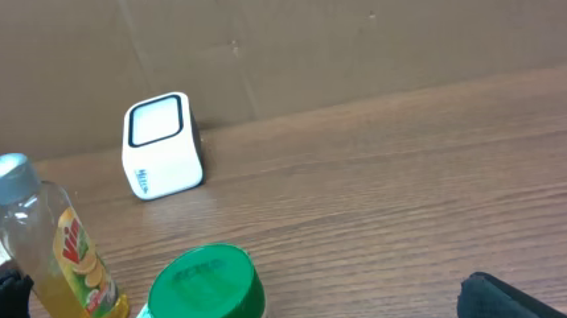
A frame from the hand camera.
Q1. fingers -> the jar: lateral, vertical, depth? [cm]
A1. 2.7 cm to the left; 11.1 cm down; 10.5 cm forward

